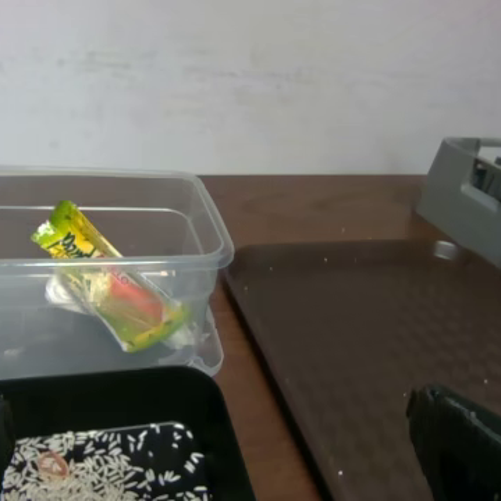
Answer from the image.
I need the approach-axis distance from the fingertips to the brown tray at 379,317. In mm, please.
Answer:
Around 261 millimetres.
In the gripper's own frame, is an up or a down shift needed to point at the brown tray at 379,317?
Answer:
Down.
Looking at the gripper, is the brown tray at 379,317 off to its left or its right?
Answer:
Right.
